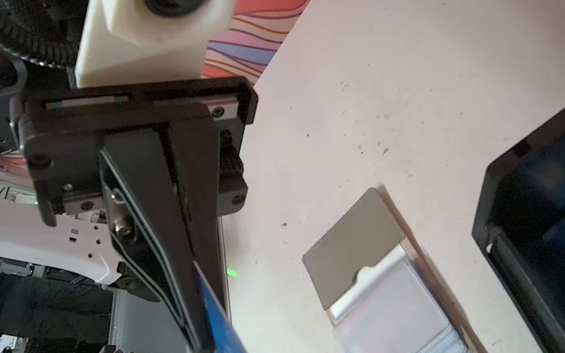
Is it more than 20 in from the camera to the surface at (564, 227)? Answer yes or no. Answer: No
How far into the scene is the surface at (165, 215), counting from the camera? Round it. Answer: About 13 cm
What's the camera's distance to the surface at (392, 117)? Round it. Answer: About 37 cm
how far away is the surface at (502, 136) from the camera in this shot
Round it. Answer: About 28 cm
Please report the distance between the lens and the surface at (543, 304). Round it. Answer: About 19 cm
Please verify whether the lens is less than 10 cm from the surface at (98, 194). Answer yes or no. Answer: No
